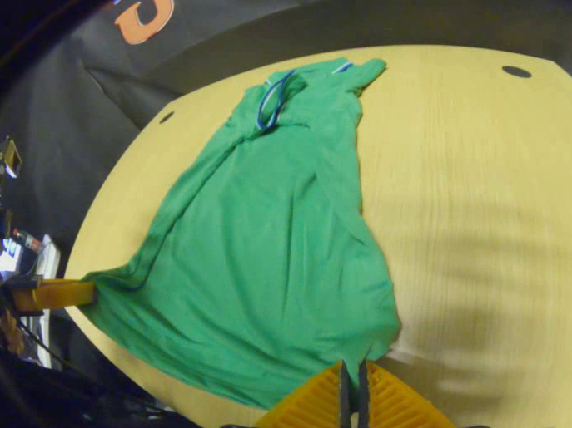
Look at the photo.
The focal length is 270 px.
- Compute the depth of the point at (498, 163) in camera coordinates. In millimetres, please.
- ~199 millimetres
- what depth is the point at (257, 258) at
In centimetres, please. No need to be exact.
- ~25 centimetres
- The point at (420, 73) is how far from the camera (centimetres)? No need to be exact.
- ~34 centimetres
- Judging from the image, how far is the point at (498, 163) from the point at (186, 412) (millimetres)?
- ~436 millimetres
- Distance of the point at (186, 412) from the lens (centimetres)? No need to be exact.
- ~19 centimetres
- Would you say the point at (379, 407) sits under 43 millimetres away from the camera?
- no
